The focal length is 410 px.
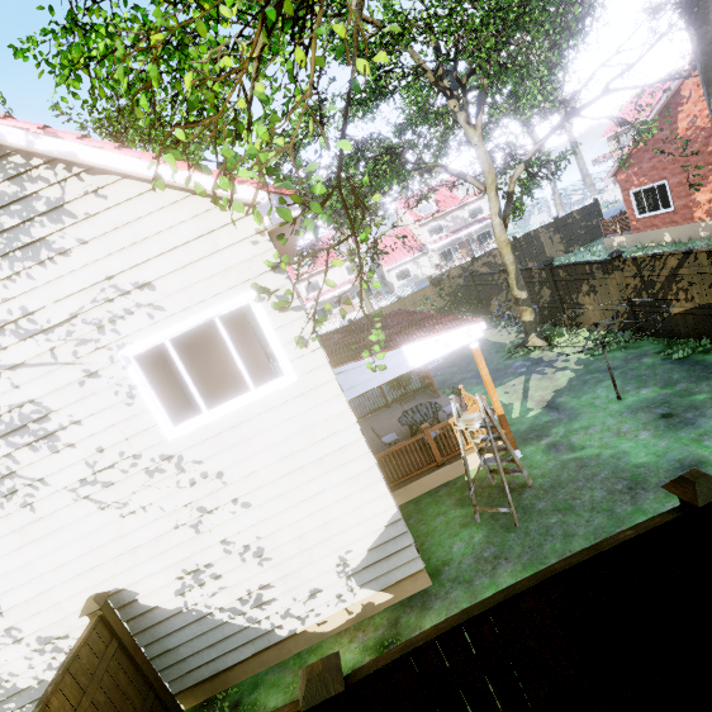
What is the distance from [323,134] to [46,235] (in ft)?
12.7

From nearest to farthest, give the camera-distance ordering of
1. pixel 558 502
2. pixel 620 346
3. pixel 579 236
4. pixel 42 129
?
pixel 42 129, pixel 558 502, pixel 620 346, pixel 579 236

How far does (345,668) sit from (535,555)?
3352 millimetres

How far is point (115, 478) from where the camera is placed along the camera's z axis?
5546mm

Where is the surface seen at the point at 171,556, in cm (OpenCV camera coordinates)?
(-274, 298, 585)

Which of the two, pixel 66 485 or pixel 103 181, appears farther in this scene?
pixel 66 485

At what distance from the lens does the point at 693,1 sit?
10.1 meters

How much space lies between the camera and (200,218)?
5.25m

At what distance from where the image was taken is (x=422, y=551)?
745cm

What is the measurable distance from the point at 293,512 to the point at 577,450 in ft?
19.4

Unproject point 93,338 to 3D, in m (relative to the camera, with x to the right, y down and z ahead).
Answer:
(-3.49, -0.22, 5.24)

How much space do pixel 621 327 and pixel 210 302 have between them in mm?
12264

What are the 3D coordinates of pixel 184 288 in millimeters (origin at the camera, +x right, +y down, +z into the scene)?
(-2300, -898, 5348)

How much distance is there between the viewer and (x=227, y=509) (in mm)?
5889

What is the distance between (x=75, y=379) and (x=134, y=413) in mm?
871

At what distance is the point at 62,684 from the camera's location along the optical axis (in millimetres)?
4502

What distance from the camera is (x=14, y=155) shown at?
15.7ft

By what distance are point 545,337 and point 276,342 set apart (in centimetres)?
1193

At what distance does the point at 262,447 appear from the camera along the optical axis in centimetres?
583

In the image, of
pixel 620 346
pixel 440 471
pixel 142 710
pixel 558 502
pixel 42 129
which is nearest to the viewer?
pixel 42 129

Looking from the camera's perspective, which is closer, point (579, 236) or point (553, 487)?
point (553, 487)

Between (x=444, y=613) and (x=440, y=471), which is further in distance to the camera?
(x=440, y=471)

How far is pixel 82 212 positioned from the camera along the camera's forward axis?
4997 mm
